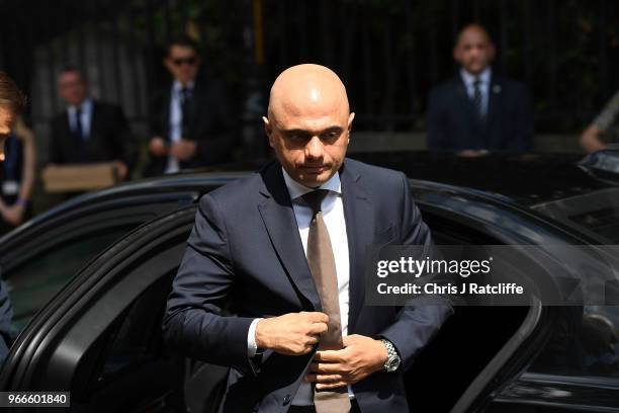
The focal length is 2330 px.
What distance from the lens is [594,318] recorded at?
4.86 metres

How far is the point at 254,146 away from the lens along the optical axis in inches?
696

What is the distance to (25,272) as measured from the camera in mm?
7371

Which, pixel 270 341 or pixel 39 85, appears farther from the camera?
pixel 39 85

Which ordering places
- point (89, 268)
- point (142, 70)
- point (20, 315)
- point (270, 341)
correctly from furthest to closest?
point (142, 70) → point (20, 315) → point (89, 268) → point (270, 341)

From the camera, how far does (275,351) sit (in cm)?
477

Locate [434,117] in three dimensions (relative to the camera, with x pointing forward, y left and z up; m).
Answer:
(13.60, -0.73, 0.52)

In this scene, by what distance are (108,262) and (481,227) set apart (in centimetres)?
103

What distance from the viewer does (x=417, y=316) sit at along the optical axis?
4973 mm

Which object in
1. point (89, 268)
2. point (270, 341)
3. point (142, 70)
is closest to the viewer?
point (270, 341)

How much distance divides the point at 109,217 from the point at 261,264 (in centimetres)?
196

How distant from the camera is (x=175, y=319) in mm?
4883

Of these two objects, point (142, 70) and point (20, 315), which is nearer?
point (20, 315)

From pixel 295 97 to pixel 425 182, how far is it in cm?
104

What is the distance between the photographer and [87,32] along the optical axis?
1811 centimetres

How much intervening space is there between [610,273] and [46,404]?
1483 millimetres

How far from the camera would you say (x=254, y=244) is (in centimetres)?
493

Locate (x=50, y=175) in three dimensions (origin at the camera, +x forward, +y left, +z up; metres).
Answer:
(14.78, 1.65, 0.20)

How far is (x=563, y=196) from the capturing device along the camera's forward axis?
577 cm

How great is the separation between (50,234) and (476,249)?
212 centimetres

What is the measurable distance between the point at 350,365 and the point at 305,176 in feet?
1.33

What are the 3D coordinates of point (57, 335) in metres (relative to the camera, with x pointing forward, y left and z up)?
(5.68, 0.62, -0.31)

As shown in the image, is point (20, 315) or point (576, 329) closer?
point (576, 329)
